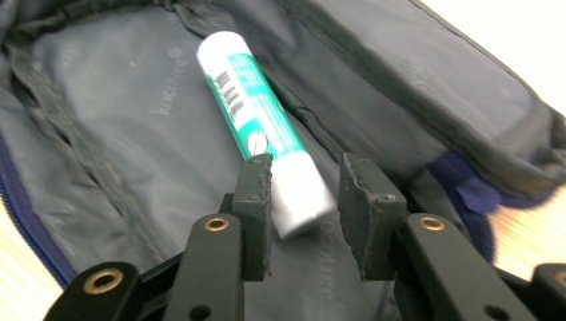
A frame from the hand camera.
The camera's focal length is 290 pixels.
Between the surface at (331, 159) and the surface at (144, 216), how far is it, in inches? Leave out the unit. 3.4
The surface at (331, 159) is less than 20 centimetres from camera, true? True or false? true
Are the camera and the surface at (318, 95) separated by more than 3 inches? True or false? true
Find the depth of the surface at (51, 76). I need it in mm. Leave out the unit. 134
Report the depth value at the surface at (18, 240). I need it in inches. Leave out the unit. 5.0
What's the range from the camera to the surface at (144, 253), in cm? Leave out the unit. 11.6
